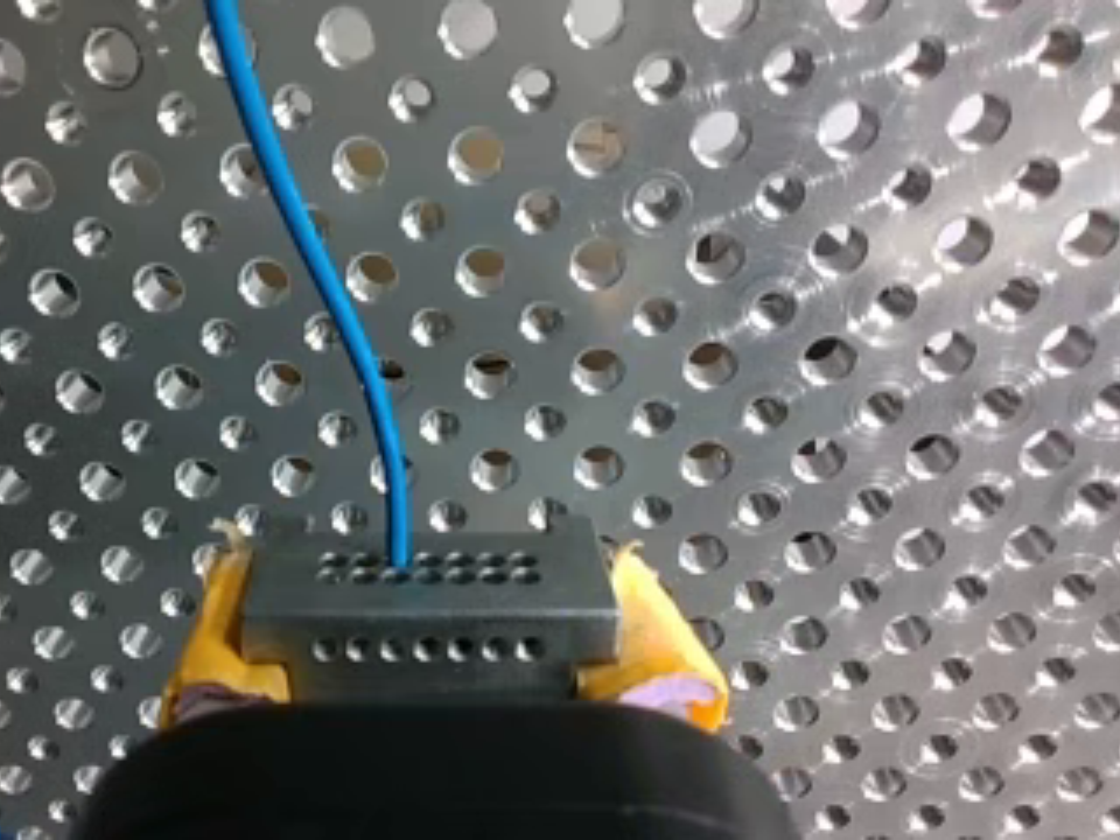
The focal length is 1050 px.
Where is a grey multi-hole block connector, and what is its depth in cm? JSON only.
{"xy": [481, 624], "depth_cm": 11.0}
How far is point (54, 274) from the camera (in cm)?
20.1
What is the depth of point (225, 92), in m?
0.18
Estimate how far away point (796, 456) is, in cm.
20.0
